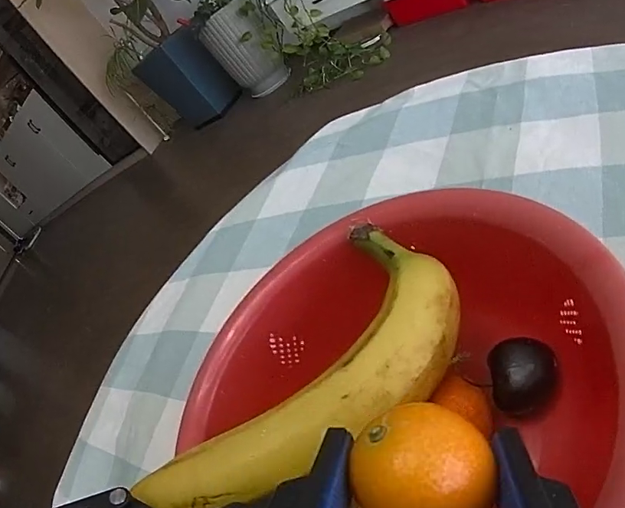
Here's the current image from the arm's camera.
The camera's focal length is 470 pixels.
Q: Need to know the nearer one: the point at (603, 168) or the point at (44, 103).
A. the point at (603, 168) B. the point at (44, 103)
A: A
Q: Checking: how far is the point at (209, 217) from my camera right now?
A. 6 feet B. 3 feet
A: A
Q: What's the length of the vector from the point at (392, 104) to the point at (169, 126)?
A. 17 feet B. 9 feet C. 5 feet D. 32 feet
A: B
Q: what depth is the point at (169, 126) at
A. 20 feet B. 9 feet
A: B
Q: Estimate depth: the point at (148, 22).
A. 15 feet B. 23 feet C. 11 feet D. 7 feet
A: D
Q: Less than 0.94 feet between the lens and the point at (392, 104)?
A. No B. Yes
A: A
